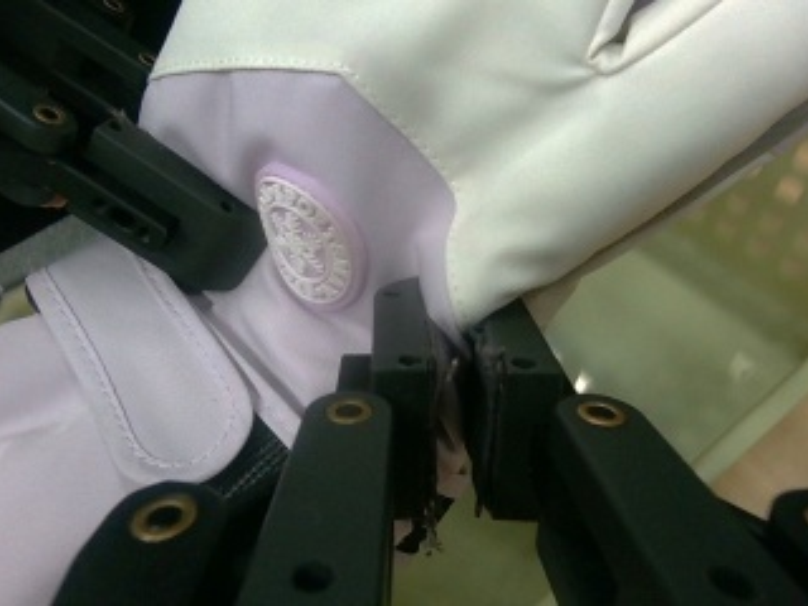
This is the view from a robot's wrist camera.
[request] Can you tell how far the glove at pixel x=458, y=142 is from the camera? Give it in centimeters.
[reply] 9.0 cm
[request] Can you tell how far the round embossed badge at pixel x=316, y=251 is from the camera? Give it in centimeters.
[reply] 10.3 cm
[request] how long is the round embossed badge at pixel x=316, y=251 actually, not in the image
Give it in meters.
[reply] 0.026 m
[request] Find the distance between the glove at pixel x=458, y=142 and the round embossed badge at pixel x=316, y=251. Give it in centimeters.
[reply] 3.3 cm
